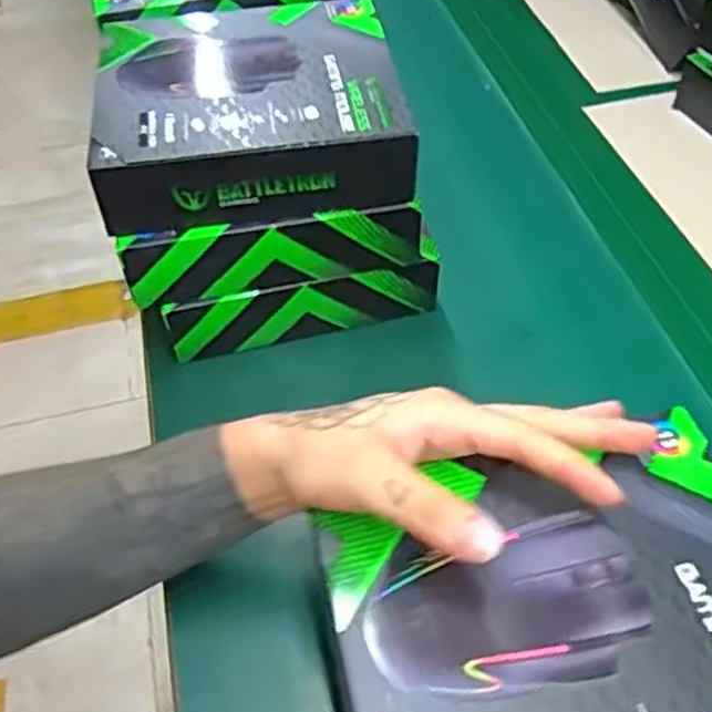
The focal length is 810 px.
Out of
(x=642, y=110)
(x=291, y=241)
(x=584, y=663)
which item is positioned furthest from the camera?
(x=642, y=110)

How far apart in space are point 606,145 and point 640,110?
0.147 feet

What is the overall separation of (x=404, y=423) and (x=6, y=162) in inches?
65.74

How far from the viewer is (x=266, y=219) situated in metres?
0.467

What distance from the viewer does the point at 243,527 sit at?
404 mm

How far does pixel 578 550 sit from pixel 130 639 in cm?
97.8

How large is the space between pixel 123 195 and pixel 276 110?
98 mm

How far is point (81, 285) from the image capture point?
1530 mm

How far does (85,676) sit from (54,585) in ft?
2.801

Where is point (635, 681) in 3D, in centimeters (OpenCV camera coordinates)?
(10.3, 11.9, 31.5)

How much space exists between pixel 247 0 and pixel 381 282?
21.6cm

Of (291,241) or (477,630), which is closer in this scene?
(477,630)

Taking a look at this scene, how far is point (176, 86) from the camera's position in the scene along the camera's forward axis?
46.4 cm

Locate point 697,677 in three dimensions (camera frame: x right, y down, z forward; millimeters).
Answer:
(127, 118, 316)

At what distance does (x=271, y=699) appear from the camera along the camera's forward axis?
420 mm

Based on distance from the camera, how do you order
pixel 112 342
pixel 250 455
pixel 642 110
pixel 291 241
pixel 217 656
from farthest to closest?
1. pixel 112 342
2. pixel 642 110
3. pixel 291 241
4. pixel 217 656
5. pixel 250 455

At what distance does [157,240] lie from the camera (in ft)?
1.523

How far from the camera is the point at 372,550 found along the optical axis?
0.349m

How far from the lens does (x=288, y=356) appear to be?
560 mm

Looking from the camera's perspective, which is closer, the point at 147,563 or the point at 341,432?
the point at 341,432

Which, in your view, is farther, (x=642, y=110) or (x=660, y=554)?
(x=642, y=110)

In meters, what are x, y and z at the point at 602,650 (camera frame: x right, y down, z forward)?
(0.094, 0.110, 0.323)

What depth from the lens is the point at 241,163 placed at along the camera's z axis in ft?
1.429
